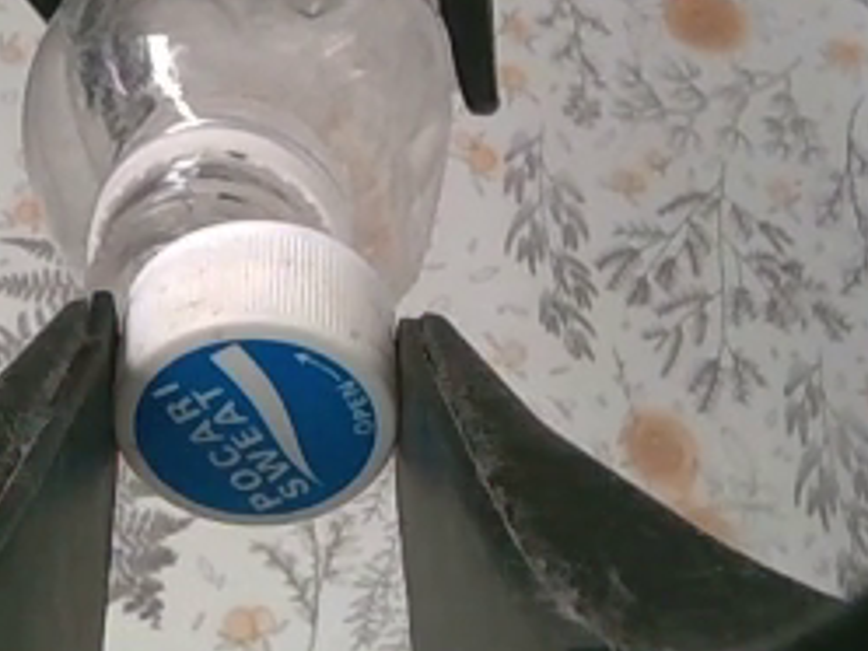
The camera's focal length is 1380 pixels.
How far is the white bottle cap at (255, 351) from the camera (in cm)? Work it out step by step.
True span ≈ 3.1 cm
Endpoints: (255, 222), (255, 519)
Span in the image = 519 - 222 = 297 px
Distance = focal length × true span / span in the image = 1380 × 3.1 / 297 = 14.4 cm
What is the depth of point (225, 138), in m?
0.160
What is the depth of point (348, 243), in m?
0.155
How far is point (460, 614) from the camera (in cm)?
10.0
